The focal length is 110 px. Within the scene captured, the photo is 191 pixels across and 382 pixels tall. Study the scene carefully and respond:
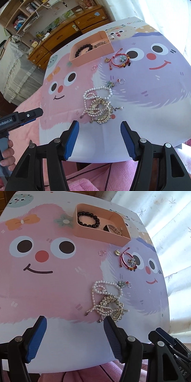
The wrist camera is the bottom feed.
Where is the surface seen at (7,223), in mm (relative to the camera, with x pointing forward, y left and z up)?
(205, 256, 201)

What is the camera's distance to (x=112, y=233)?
28.5cm

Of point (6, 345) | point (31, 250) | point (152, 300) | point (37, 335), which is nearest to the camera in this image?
point (6, 345)

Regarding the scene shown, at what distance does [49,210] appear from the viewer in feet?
0.905

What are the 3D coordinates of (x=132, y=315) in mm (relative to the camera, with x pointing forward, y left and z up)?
(301, -113, -84)

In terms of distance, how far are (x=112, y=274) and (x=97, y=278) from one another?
1.95 inches

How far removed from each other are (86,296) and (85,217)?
27.6 cm

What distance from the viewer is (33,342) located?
67 millimetres

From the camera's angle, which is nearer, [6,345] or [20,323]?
[6,345]

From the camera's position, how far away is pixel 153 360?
0.198ft

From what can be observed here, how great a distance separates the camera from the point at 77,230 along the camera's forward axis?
264mm

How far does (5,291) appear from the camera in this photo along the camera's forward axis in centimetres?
17.6

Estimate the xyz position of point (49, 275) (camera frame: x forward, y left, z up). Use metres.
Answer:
(0.229, 0.103, 0.026)

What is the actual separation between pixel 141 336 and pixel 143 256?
0.296 m

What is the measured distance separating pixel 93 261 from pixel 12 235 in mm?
246

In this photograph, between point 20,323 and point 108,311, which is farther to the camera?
point 108,311

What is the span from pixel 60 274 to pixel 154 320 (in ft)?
1.173

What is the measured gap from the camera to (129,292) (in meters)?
0.314

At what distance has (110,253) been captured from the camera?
1.057 ft

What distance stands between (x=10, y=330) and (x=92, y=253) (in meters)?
0.285

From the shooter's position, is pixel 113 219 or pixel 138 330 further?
pixel 113 219

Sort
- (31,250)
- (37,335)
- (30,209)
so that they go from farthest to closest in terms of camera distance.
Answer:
(30,209) > (31,250) > (37,335)

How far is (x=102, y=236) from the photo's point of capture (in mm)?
293
